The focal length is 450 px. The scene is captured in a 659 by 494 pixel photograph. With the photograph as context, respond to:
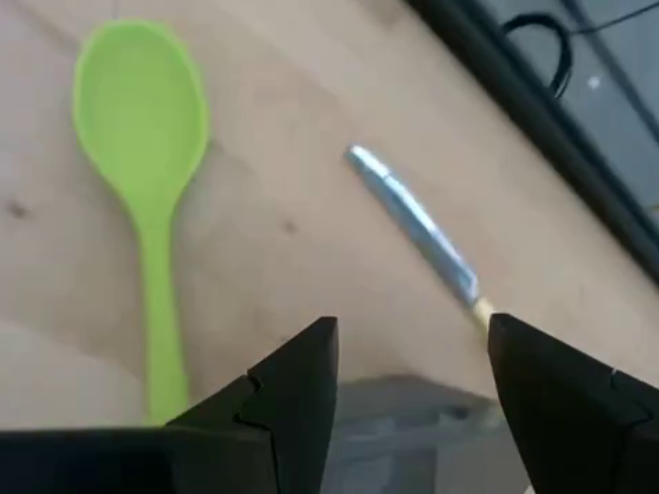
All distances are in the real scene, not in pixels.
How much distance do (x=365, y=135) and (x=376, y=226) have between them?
45 mm

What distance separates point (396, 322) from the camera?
0.231 meters

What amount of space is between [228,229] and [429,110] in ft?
0.391

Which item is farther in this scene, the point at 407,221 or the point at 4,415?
the point at 407,221

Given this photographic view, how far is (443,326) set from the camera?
0.243 m

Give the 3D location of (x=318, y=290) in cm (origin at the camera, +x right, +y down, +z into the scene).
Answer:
(-0.5, 2.1, 21.4)

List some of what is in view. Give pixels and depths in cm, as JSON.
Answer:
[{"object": "small metal utensil", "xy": [415, 236], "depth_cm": 23.1}, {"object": "green spoon", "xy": [143, 163], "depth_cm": 17.1}]

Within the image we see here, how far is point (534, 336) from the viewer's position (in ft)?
0.283

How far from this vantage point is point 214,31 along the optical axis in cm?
19.0

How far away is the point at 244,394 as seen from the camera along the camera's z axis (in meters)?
0.068

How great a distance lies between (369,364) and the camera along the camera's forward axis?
22.6 cm

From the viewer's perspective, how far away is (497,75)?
0.753 feet

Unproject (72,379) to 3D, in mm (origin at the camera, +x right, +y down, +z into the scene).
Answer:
(-97, 50, 177)

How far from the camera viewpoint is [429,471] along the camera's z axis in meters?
0.243

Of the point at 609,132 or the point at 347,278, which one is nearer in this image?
the point at 347,278

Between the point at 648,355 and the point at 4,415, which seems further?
the point at 648,355

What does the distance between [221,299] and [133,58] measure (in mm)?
98

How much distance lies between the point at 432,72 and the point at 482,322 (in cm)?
14.1
